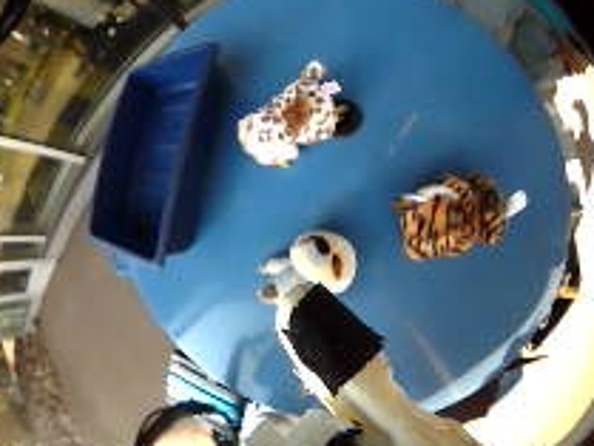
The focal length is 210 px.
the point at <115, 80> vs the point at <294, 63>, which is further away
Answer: the point at <115, 80>
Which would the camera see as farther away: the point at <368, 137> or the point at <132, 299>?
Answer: the point at <132, 299>
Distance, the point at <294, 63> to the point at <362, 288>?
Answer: 0.412 metres
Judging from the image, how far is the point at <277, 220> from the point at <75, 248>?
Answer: 2.403 metres
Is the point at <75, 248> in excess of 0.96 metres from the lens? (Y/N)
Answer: Y
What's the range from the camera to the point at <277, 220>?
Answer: 0.347 metres
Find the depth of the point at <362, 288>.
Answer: 0.316 metres
